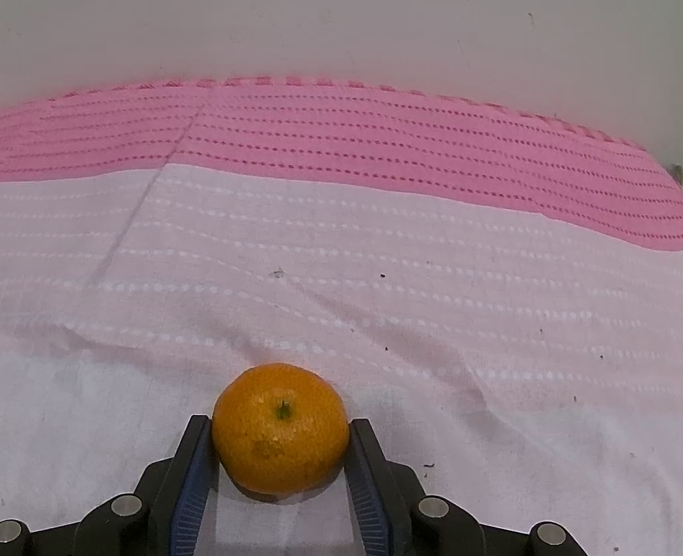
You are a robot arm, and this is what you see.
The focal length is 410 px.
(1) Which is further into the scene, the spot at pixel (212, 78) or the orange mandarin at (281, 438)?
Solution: the spot at pixel (212, 78)
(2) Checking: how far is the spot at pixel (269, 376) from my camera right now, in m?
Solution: approximately 0.107 m
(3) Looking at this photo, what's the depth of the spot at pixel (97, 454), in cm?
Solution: approximately 10.3 cm
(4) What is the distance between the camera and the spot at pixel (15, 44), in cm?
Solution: approximately 24.7 cm
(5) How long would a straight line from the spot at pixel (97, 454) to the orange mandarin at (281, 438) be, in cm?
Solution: approximately 6.4 cm
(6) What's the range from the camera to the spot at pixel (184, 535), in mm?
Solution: approximately 68 mm
